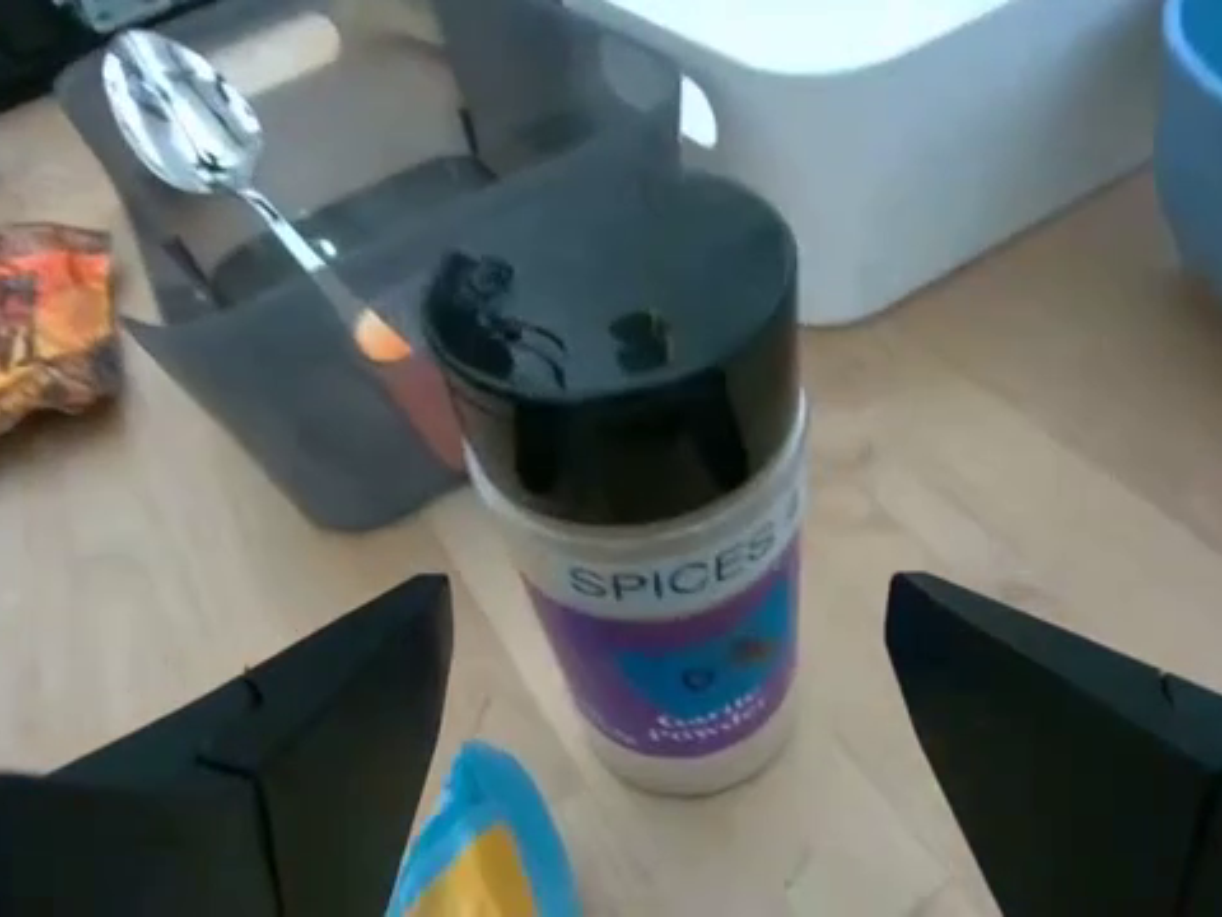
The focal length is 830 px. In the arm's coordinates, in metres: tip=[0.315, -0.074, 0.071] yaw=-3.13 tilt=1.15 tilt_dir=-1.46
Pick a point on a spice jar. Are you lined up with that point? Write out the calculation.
Spice jar: at (647, 485)
Going straight down, the gripper lands at: (666, 605)
Gap right in the image ≈ 0.001 m
Gap up in the image ≈ 0.004 m
Image right, in the arm's axes = (cos(yaw), sin(yaw)) = (cos(-3.13), sin(-3.13)) = (-1.000, -0.012)
Image up, in the arm's axes = (-sin(yaw), cos(yaw)) = (0.012, -1.000)
Move = gap right × image right + gap up × image up = 0.001 × (-1.000, -0.012) + 0.004 × (0.012, -1.000) = (-0.001, -0.004) m
Goal = tip + move = (0.315, -0.074) + (-0.001, -0.004) = (0.314, -0.078) m
Length of the move = √((-0.001)² + (-0.004)²) = 0.004 m
Lined up (within 0.02 m)? 0.004 < 0.02, so yes
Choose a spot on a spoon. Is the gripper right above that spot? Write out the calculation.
Spoon: at (189, 113)
Going straight down, the gripper lands at: (666, 605)
Gap right in the image ≈ -0.147 m
Gap up in the image ≈ 0.219 m
Image right, in the arm's axes = (cos(yaw), sin(yaw)) = (cos(-3.13), sin(-3.13)) = (-1.000, -0.012)
Image up, in the arm's axes = (-sin(yaw), cos(yaw)) = (0.012, -1.000)
Move = gap right × image right + gap up × image up = -0.147 × (-1.000, -0.012) + 0.219 × (0.012, -1.000) = (0.150, -0.217) m
Goal = tip + move = (0.315, -0.074) + (0.150, -0.217) = (0.465, -0.291) m
Length of the move = √(0.150² + (-0.217)²) = 0.264 m
Lined up (within 0.02 m)? 0.264 ≥ 0.02, so no
